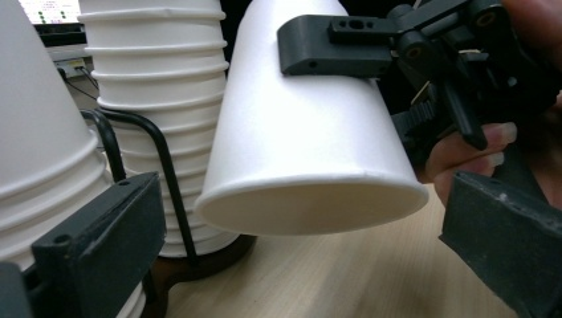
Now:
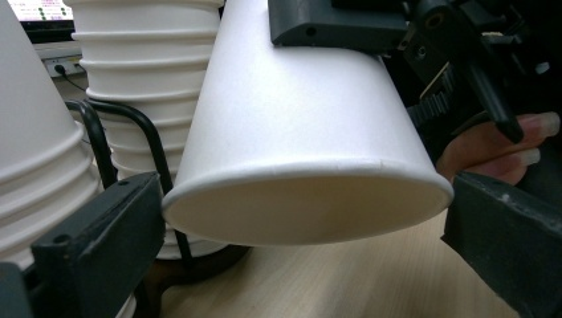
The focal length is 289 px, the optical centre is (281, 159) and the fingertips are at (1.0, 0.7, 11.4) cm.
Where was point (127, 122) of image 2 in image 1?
[137, 129]
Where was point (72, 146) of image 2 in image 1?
[88, 154]
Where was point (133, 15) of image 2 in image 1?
[143, 31]
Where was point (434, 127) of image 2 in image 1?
[422, 132]
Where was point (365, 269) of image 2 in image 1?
[360, 265]
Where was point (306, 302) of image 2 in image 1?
[305, 296]
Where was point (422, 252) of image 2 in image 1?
[414, 248]
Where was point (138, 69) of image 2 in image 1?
[147, 81]
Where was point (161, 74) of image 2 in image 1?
[169, 85]
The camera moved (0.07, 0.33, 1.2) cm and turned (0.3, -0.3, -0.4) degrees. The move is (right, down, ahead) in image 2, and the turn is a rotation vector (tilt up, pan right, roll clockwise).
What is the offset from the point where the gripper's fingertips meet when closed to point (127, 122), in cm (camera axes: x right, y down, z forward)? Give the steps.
Match in image 1: (137, 129)
Lens distortion: small
With the camera's turn undone = (137, 129) rotated by (-0.3, 0.3, 0.4) degrees = (139, 130)
Disparity in x = 139 - 127 = 12 px
Pixels from centre = 139 - 281 = -142 px
Depth = (focal length × move right - pixels from centre × move ahead) / disparity = (289 × 0.07 - (-142) × 1.2) / 12 = (20.23 - (-170.4)) / 12 = 190.63 / 12 = 15.9 cm
Right of the camera = (x - centre x) × depth / focal length = (127 - 281) × 15.9 / 289 = -8.5 cm
Down from the camera = (y - centre y) × depth / focal length = (122 - 159) × 15.9 / 289 = -2.0 cm
From the fingertips = (right, down, depth) - fingertips = (-8.5, -2.0, 15.9) - (1.0, 0.7, 11.4) = (-9.5, -2.7, 4.5) cm
Is that point where the fingertips would close? no
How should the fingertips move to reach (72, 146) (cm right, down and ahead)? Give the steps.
Match in image 1: (88, 154)
Lens distortion: small, but the parallax is too slight for a reliable depth
Estimated depth ≈ 12.1 cm
Right of the camera ≈ -8.9 cm
Down from the camera ≈ -0.5 cm
From the fingertips = (right, down, depth) - fingertips = (-8.9, -0.5, 12.1) - (1.0, 0.7, 11.4) = (-9.9, -1.2, 0.7) cm
Is that point where the fingertips would close? no
